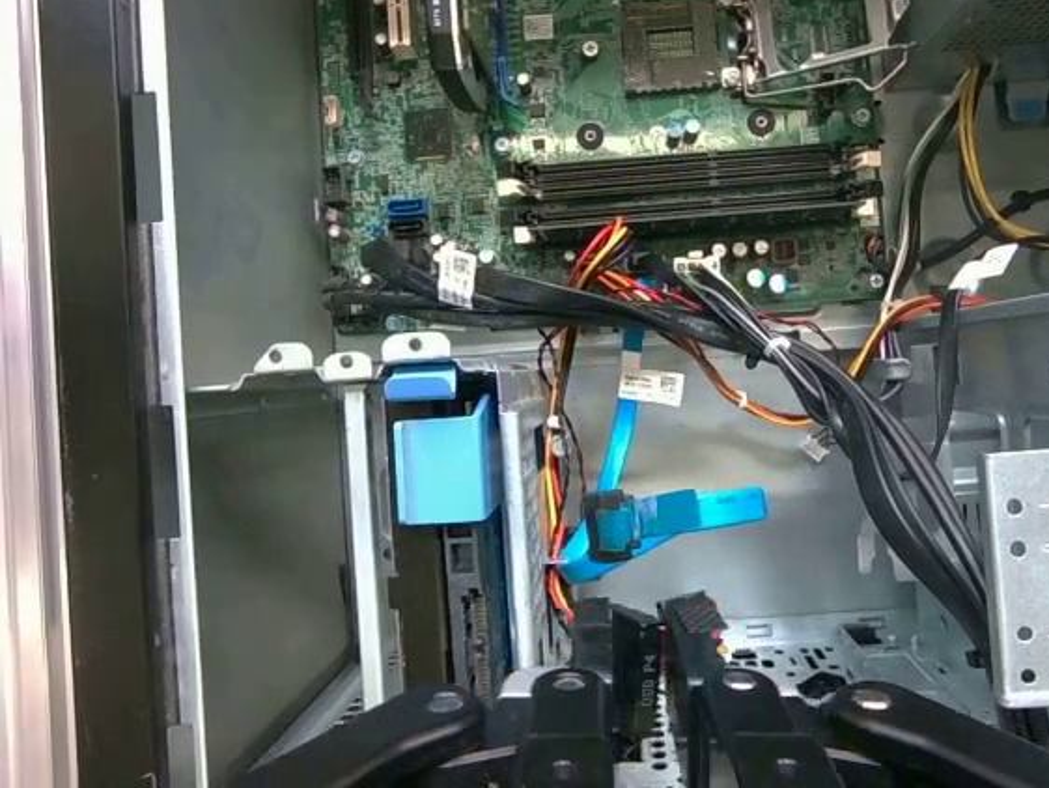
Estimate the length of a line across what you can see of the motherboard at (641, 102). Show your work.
True span: about 24.3 cm
Edge pixels: (323, 102), (874, 102)
Span in pixels = 874 - 323 = 551 px
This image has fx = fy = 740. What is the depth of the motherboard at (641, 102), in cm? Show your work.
Distance = focal length * true span / span in pixels = 740 * 24.3 / 551 = 32.6 cm
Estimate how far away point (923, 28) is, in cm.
28.6
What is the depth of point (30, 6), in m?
0.174
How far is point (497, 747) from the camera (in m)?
0.100
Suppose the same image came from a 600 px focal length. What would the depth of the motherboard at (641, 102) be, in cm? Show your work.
Distance = focal length * true span / span in pixels = 600 * 24.3 / 551 = 26.5 cm
